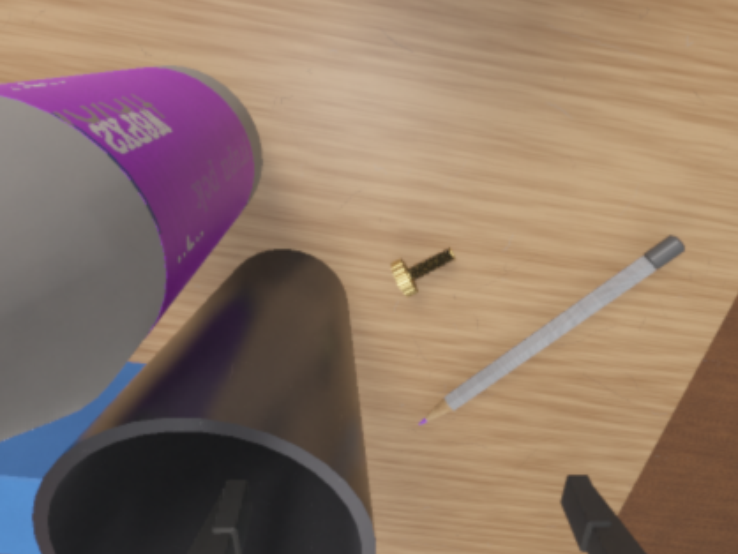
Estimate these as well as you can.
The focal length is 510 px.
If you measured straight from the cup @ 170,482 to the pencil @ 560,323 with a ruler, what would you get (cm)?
~14.8 cm
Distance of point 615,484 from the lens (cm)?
~24.3 cm
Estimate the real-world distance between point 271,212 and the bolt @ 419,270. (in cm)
~5.8 cm
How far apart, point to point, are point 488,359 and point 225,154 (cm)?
~13.5 cm
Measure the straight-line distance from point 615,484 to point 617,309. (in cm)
~9.8 cm
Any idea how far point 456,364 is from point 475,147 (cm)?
~9.0 cm
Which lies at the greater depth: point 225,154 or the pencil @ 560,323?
the pencil @ 560,323
